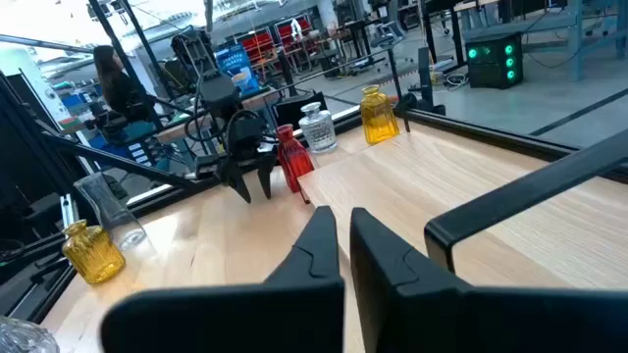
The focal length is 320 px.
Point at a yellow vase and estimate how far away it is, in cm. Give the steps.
Position in the image: (378, 118)
Edges: (362, 117), (391, 109)
Apparent size = sqrt((391 - 362)^2 + (117 - 109)^2) = 30 px
Real size: about 5.7 cm
Depth = focal length * real size / apparent size = 320 * 5.7 / 30 = 60.8 cm
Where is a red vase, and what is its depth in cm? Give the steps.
Position in the image: (295, 161)
Edges: (280, 161), (306, 152)
Apparent size = sqrt((306 - 280)^2 + (161 - 152)^2) = 28 px
Real size: about 5.1 cm
Depth = focal length * real size / apparent size = 320 * 5.1 / 28 = 58.3 cm
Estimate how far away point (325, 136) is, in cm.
67.6
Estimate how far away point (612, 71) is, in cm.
236.3
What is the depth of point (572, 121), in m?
1.97
